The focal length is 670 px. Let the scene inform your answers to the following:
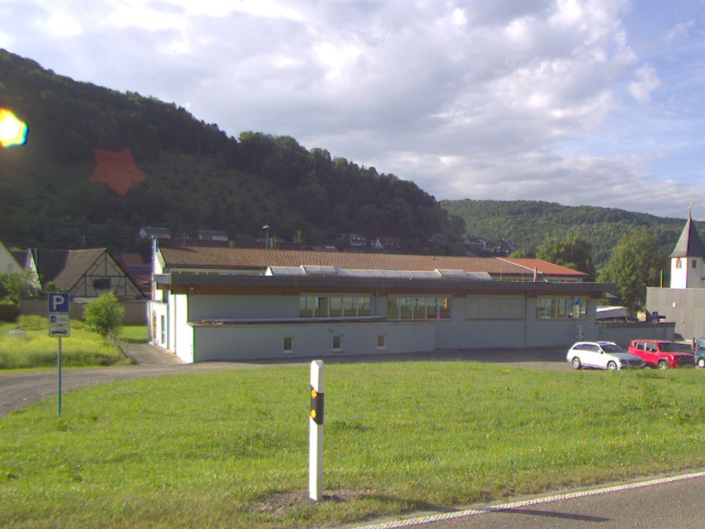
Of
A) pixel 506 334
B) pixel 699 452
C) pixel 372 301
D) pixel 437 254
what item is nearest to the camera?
pixel 699 452

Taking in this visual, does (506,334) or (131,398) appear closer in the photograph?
(131,398)

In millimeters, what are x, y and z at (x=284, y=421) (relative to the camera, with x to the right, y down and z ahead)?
(-1220, 2740, 12060)

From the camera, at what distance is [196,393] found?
742 inches

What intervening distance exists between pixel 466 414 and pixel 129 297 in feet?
228

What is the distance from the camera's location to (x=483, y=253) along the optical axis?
249 feet

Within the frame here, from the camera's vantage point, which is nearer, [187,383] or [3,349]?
[187,383]

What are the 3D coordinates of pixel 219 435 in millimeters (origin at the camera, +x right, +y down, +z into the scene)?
(-2049, 2549, 10391)

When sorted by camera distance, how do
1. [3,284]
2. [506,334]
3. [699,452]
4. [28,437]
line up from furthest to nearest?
[3,284] > [506,334] > [28,437] > [699,452]

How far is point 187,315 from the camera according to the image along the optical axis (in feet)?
133

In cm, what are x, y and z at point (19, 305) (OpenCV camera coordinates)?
(-3451, 424, 7328)

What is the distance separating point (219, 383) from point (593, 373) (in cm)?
1396

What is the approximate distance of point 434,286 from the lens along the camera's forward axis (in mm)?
46251

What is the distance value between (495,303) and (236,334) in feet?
63.1

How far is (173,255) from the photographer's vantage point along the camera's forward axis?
58.3 m

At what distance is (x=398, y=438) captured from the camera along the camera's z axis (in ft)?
34.5

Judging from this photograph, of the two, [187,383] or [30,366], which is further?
[30,366]

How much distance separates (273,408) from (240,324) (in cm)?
2475

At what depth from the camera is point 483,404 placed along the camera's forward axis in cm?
1436

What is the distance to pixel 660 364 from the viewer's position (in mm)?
28438

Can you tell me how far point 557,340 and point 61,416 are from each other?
137 ft

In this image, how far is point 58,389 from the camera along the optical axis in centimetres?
2103

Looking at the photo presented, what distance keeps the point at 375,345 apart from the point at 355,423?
3113 centimetres
